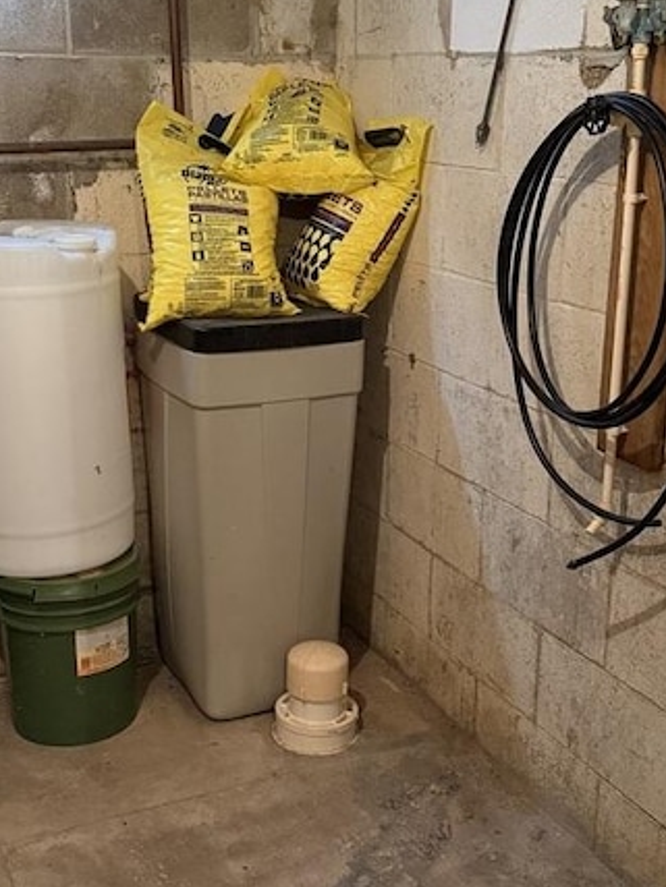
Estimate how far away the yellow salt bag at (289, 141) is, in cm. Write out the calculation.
Opposite edges: (224, 169), (369, 169)
Physical size ~ 31.6 cm
Apparent size = 369 - 224 = 145 px
Focal length ~ 1240 px
Depth = focal length * physical size / apparent size = 1240 * 31.6 / 145 = 270.2 cm
